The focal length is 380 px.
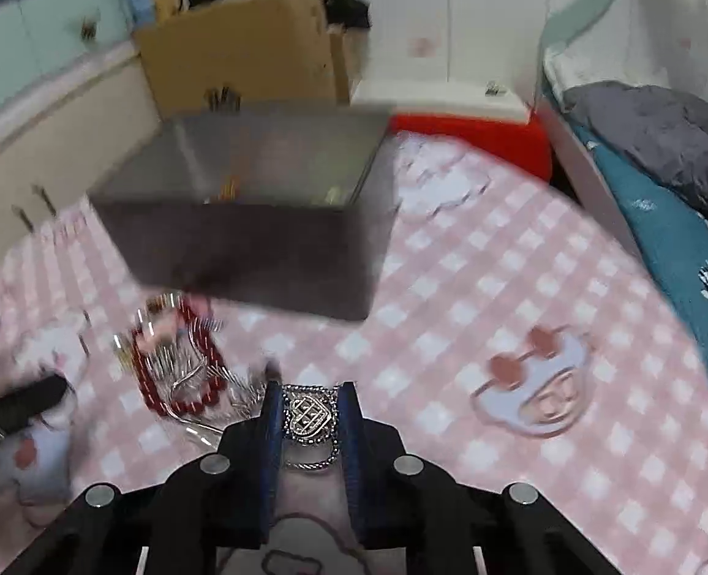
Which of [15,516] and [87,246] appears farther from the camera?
[87,246]

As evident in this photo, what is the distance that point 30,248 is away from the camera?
0.815 ft

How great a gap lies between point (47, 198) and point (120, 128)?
29.5 centimetres

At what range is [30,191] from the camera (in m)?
0.54

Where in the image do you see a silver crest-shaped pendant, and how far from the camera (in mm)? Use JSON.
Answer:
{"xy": [307, 414], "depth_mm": 136}

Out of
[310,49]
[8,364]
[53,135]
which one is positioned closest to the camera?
[8,364]

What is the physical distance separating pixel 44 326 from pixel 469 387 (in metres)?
0.25

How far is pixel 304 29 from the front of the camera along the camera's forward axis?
2.502ft

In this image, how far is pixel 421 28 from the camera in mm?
1208

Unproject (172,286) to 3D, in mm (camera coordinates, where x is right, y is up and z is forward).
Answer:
(-98, 1, 190)

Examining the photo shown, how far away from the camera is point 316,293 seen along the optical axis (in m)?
0.16

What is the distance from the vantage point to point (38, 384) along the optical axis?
0.10 metres

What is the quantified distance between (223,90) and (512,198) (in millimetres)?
857

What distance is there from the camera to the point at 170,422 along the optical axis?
0.14 metres

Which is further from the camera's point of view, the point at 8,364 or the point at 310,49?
the point at 310,49

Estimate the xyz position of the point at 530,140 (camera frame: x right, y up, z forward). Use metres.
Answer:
(0.616, 0.501, 1.134)

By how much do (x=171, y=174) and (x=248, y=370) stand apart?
0.470 ft

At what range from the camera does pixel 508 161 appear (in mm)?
1216
